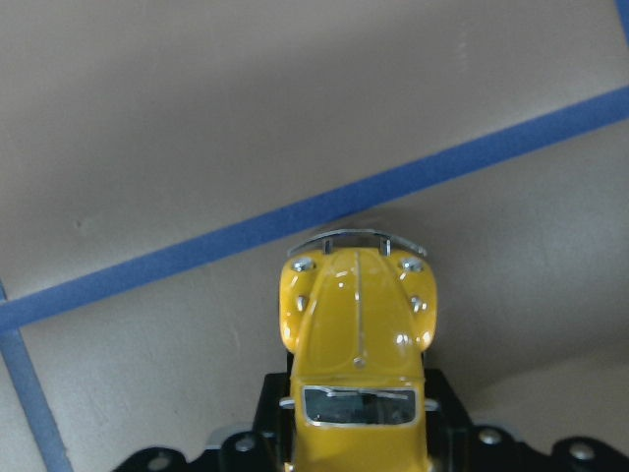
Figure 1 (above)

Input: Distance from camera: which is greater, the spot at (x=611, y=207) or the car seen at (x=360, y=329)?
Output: The spot at (x=611, y=207).
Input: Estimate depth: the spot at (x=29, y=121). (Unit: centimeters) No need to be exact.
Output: Around 16cm.
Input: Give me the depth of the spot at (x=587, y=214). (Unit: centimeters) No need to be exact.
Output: Around 15cm.
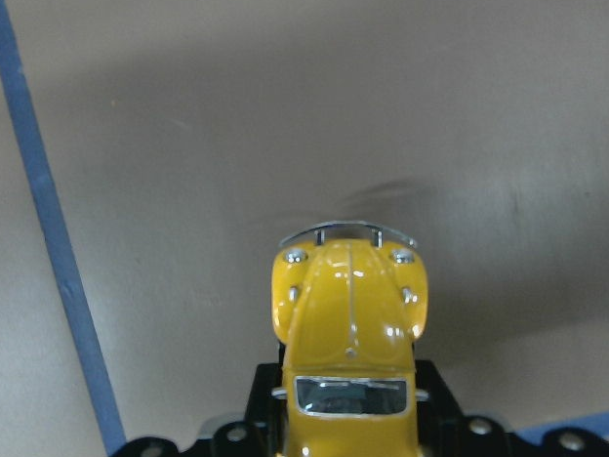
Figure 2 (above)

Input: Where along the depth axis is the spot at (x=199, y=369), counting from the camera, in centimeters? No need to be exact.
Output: Around 18cm.
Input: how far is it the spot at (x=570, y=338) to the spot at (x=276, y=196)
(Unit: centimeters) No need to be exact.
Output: Around 13cm.
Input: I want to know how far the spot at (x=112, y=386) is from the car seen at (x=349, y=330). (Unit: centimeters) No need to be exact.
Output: Around 11cm.
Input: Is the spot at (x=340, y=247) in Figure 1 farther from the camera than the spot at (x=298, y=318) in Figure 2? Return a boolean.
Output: True
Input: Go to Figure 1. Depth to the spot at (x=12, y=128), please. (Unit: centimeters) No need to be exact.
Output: Around 17cm.
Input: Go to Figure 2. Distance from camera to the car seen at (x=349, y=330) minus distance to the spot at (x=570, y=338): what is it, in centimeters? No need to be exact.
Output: Around -5cm.
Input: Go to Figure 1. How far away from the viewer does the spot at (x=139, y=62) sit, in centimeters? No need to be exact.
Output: Around 16cm.
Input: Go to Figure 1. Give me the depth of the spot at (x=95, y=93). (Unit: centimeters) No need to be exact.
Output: Around 16cm.
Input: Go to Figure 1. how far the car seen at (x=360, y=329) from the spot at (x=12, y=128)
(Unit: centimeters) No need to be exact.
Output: Around 14cm.
